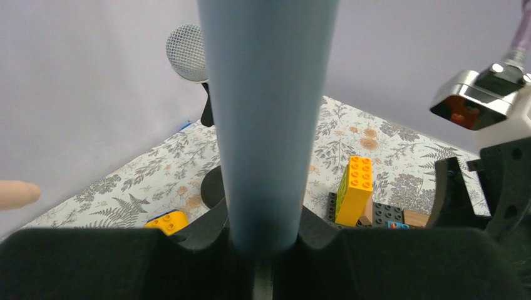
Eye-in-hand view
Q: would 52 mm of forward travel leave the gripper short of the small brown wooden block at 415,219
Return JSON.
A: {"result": true}
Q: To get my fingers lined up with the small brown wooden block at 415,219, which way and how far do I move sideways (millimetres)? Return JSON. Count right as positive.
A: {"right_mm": 251}
